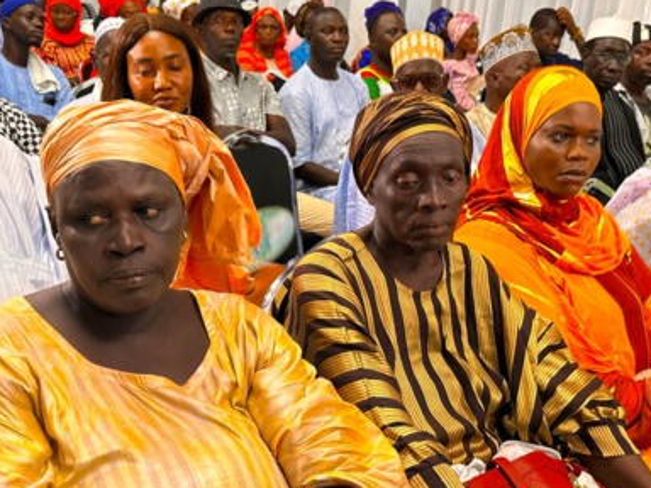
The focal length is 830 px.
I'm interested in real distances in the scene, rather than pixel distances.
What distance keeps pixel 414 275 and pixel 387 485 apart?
56 centimetres

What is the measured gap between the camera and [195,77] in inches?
114

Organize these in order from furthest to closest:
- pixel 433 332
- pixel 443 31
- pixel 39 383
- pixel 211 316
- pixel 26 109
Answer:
pixel 443 31
pixel 26 109
pixel 433 332
pixel 211 316
pixel 39 383

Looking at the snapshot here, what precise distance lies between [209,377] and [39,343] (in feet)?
0.92

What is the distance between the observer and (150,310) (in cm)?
134

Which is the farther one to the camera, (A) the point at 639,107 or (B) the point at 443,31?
(B) the point at 443,31

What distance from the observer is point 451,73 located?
674 centimetres

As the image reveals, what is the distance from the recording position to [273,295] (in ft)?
6.15

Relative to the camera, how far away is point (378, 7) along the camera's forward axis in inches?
254

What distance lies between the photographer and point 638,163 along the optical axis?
4.83 metres

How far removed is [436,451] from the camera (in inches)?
61.5

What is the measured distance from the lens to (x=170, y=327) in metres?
1.36

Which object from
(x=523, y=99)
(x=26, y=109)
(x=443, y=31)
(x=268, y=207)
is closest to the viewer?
(x=523, y=99)

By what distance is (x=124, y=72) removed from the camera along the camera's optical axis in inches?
112

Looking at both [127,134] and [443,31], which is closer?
[127,134]

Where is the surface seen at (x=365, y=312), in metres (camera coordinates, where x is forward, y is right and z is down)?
(1.71, 0.08, 0.14)

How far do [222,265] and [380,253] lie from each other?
1.21ft

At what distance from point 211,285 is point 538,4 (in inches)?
252

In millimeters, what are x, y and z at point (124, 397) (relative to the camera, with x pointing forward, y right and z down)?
(1246, -306, 234)

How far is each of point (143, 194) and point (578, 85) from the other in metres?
1.53

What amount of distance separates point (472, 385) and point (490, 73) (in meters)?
2.98

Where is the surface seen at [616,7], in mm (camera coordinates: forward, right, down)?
(7040, 2362, -1933)

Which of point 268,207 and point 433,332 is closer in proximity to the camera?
point 433,332
